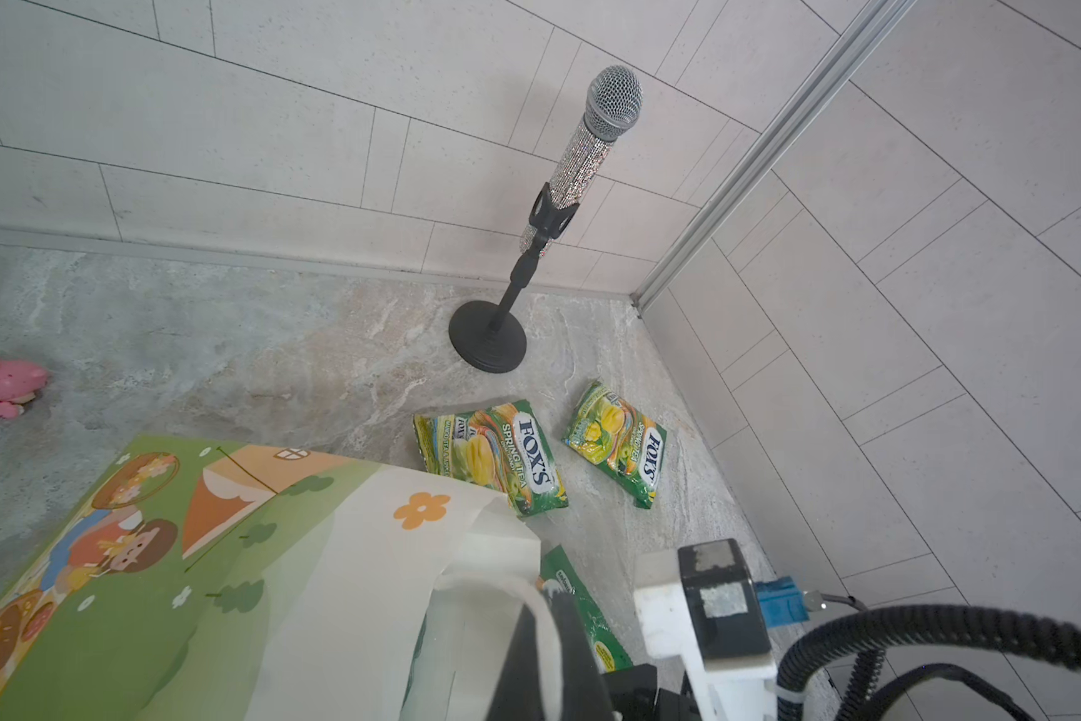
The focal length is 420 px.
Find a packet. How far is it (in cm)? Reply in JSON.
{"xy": [619, 441], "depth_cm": 57.6}
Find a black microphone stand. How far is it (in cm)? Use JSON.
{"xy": [486, 331], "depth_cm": 57.7}
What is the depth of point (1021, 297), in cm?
45.5
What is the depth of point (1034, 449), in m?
0.449
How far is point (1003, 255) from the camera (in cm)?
46.5
